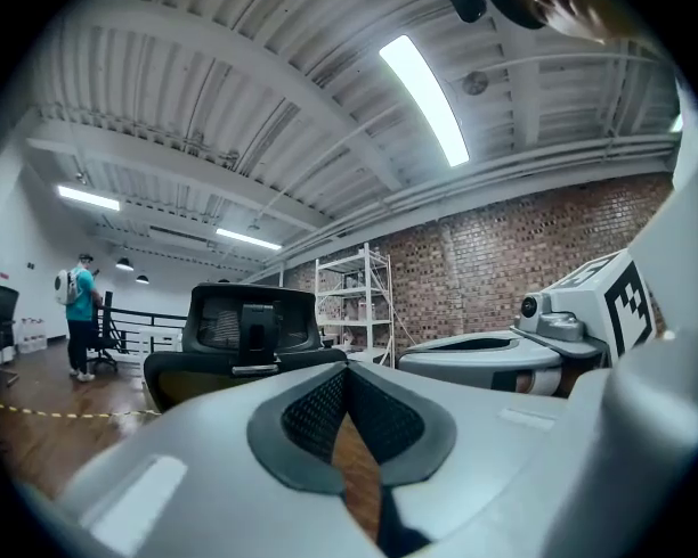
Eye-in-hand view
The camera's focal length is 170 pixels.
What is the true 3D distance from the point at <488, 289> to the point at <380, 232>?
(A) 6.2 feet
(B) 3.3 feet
A
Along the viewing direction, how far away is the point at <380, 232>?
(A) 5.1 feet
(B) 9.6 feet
B
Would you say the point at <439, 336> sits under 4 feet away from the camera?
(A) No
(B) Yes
A
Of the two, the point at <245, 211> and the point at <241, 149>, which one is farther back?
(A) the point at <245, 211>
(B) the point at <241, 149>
A
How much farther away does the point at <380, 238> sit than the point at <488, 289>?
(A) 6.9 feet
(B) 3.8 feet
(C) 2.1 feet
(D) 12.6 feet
B
